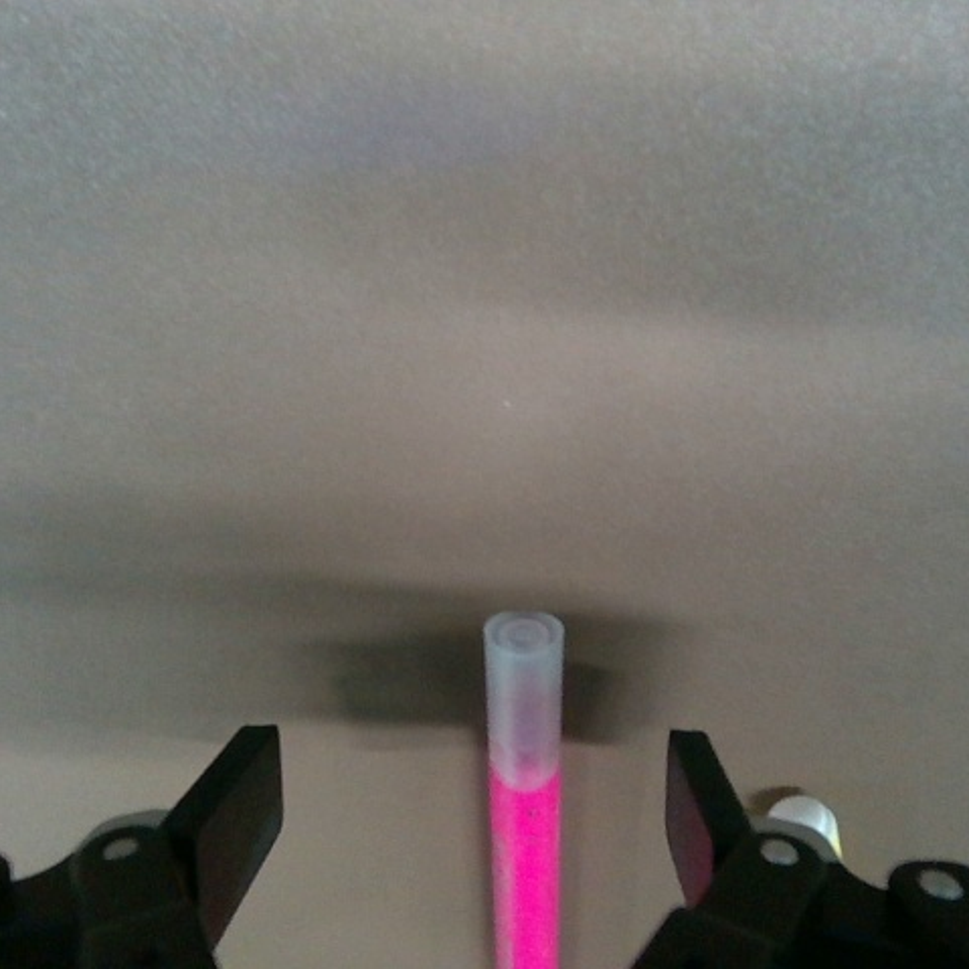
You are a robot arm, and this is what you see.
how much do i slide the jaws over and up or down so they're lined up on the marker at (522, 640)
In metres, please.
Right: 0.011 m, up: 0.033 m
